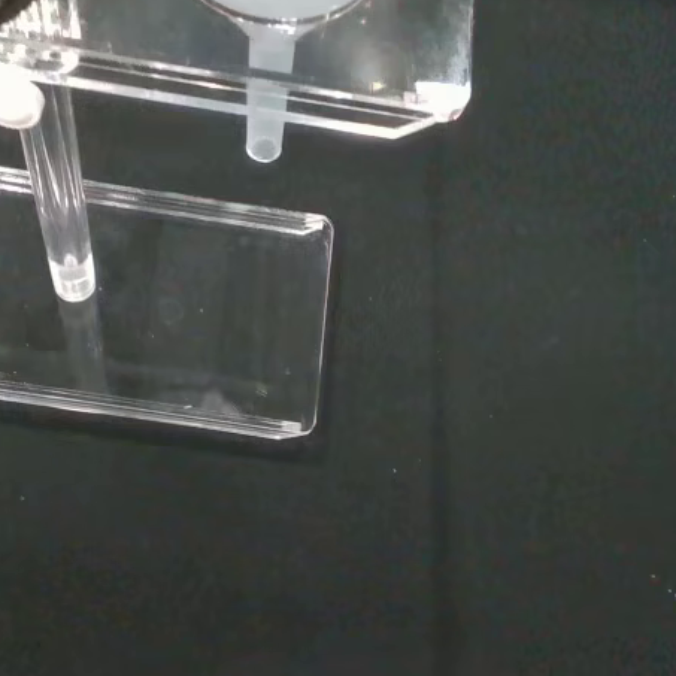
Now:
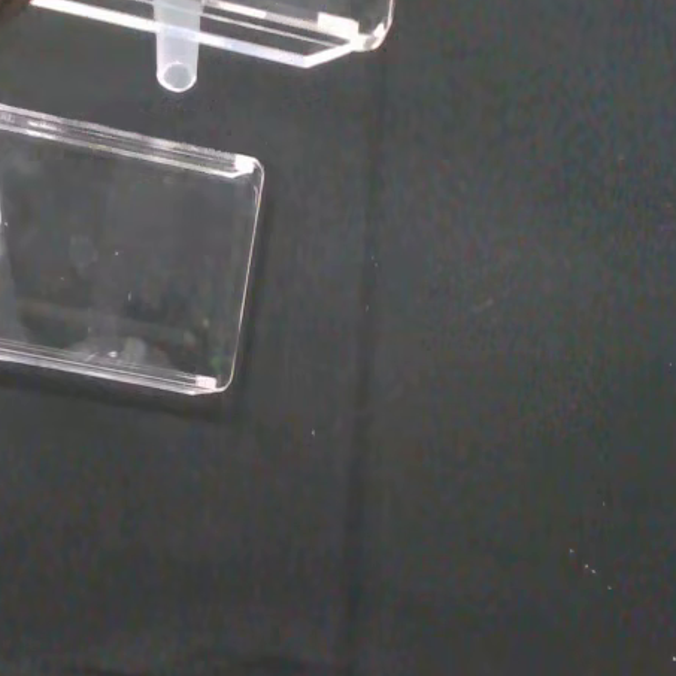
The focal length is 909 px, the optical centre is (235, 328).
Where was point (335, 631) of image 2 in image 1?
[428, 661]
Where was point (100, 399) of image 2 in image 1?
[192, 446]
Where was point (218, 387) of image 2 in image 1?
[303, 431]
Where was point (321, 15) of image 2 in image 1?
[406, 94]
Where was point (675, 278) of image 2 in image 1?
out of view
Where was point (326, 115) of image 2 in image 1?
[386, 172]
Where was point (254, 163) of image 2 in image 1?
[323, 220]
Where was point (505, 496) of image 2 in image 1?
[585, 525]
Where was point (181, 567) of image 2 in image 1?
[278, 603]
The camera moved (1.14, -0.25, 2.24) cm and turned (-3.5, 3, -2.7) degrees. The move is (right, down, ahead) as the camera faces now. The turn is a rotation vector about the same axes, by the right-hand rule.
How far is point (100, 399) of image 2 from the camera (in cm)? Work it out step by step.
Same point in image 1: (192, 446)
Lens distortion: small
Corrected for the turn = (192, 446) rotated by (3.5, -3, 2.7) degrees = (140, 387)
Parallax in x = 140 − 100 = 40 px
Pixels from centre = 140 − 235 = -95 px
Depth = (focal length × move right − pixels from centre × move ahead) ÷ parallax = (909 × 1.14 − (-95) × 2.24) ÷ 40 = (1036.26 − (-212.8)) ÷ 40 = 1249.06 ÷ 40 = 31.2 cm
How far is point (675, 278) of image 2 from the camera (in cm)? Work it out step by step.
Same point in image 1: out of view, so can't triangulate
Depth ≈ 37.0 cm
